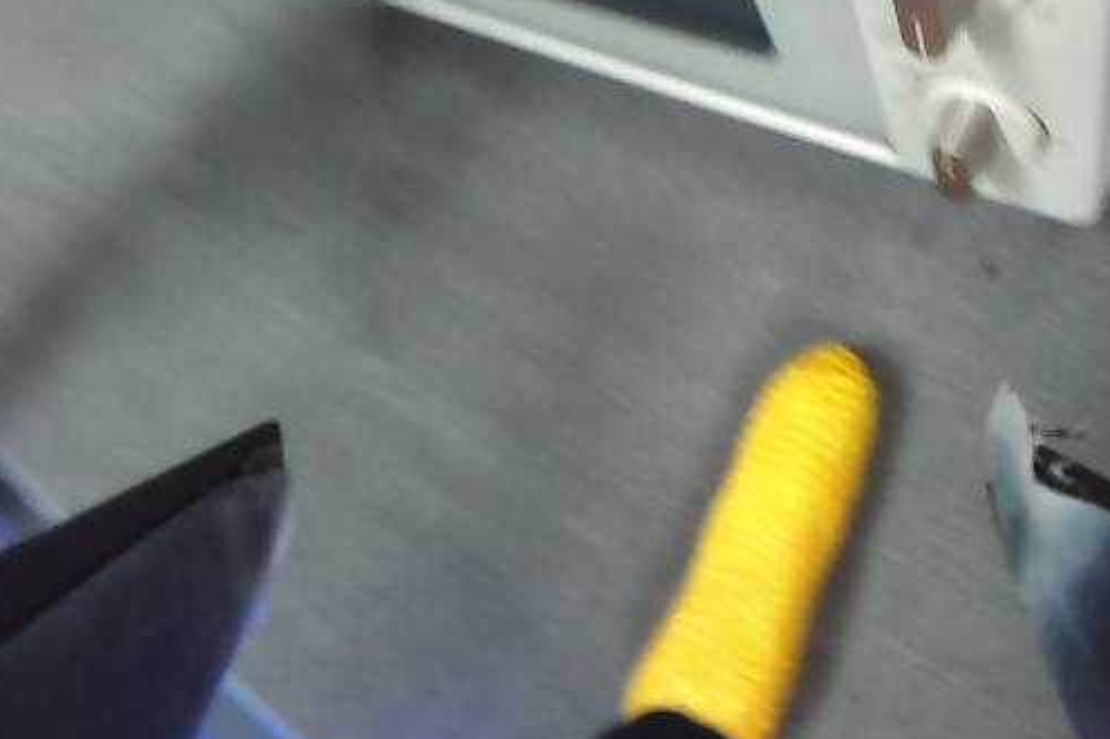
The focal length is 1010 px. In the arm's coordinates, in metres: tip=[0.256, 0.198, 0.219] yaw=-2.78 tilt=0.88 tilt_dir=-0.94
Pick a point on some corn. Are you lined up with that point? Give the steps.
Corn: at (777, 540)
Where the gripper would land if lowered vertically: (841, 635)
Offset right in the image ≈ -0.014 m
Offset up in the image ≈ 0.025 m
Image right, in the arm's axes = (cos(yaw), sin(yaw)) = (cos(-2.78), sin(-2.78)) = (-0.935, -0.354)
Image up, in the arm's axes = (-sin(yaw), cos(yaw)) = (0.354, -0.935)
Move = offset right × image right + offset up × image up = -0.014 × (-0.935, -0.354) + 0.025 × (0.354, -0.935) = (0.022, -0.018) m
New position = tip + move = (0.256, 0.198) + (0.022, -0.018) = (0.278, 0.180) m
Distance to move = √(0.022² + (-0.018)²) = 0.028 m
Lined up (within 0.02 m)? 0.028 ≥ 0.02, so no
